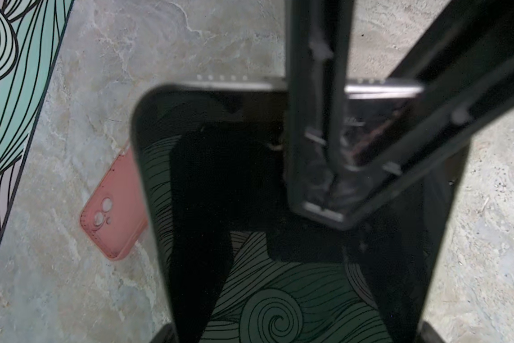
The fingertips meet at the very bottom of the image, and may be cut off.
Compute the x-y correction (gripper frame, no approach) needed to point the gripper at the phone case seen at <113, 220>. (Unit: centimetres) 19.7 centimetres to the left, 11.6 centimetres down
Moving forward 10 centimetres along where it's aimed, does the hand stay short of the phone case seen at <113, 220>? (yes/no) Yes
